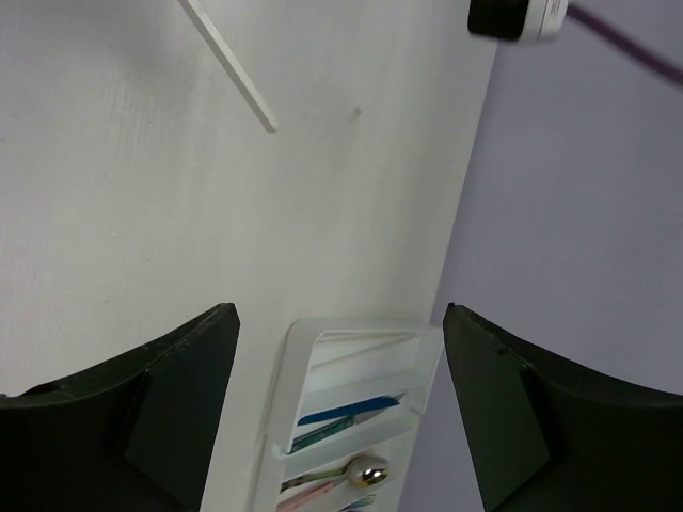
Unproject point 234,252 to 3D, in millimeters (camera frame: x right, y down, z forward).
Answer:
(-95, -2, 386)

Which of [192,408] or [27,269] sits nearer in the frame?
[192,408]

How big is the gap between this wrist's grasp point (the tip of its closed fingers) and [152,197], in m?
0.234

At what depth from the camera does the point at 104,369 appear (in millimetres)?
87

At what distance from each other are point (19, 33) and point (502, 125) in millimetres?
590

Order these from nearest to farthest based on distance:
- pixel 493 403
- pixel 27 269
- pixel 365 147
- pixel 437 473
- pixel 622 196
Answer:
pixel 493 403 < pixel 27 269 < pixel 365 147 < pixel 622 196 < pixel 437 473

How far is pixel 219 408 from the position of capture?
129mm

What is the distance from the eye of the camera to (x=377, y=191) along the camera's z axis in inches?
19.99

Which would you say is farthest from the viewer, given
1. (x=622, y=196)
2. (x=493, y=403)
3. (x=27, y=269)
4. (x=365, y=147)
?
(x=622, y=196)

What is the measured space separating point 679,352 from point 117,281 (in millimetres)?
573

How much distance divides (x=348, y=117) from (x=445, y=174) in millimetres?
215

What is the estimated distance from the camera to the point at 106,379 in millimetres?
80

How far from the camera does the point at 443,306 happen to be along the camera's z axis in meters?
0.665

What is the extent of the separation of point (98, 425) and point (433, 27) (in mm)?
566

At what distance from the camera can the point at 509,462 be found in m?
0.090

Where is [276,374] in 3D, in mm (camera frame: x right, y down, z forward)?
(-66, 131, 457)

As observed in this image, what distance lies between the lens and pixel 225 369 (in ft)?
0.445

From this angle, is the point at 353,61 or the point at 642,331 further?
the point at 642,331

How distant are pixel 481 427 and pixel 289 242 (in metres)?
0.338

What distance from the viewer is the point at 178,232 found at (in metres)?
0.344

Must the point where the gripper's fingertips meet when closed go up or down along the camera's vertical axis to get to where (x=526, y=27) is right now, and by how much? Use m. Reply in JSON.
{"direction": "up", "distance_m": 0.128}

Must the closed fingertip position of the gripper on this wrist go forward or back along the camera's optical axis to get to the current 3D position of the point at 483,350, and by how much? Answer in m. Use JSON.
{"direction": "back", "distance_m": 0.044}

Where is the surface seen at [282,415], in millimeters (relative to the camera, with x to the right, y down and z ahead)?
(-59, 171, 445)

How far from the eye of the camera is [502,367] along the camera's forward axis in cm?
9.3

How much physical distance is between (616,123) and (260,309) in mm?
499

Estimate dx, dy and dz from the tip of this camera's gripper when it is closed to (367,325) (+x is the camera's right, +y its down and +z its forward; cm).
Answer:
(3.7, 6.9, 38.0)

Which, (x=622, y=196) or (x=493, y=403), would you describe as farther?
(x=622, y=196)
